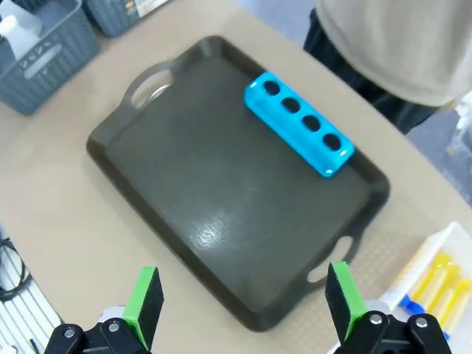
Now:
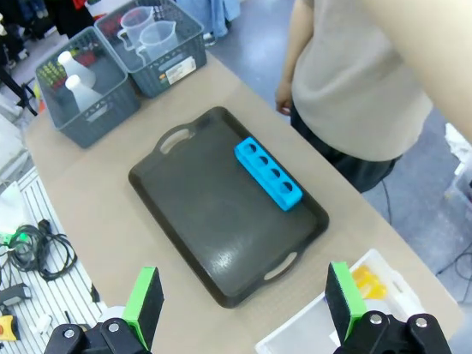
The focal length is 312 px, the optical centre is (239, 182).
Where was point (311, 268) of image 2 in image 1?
[370, 255]
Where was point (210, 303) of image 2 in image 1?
[234, 327]
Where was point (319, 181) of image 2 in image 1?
[365, 132]
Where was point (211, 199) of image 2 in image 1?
[214, 168]
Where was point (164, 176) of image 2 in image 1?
[140, 140]
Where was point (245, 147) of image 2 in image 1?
[261, 88]
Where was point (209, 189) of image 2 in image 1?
[210, 153]
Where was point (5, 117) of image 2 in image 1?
out of view
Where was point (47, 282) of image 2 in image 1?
[4, 303]
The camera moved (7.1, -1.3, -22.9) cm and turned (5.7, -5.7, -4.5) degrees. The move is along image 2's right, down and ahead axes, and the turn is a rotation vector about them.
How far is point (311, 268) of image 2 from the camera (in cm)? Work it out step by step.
Match in image 1: (370, 255)
Lens distortion: too large to triangulate
Estimated depth ≈ 61.4 cm
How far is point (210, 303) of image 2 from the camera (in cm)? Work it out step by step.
Match in image 1: (234, 327)
Lens distortion: too large to triangulate
Estimated depth ≈ 60.7 cm
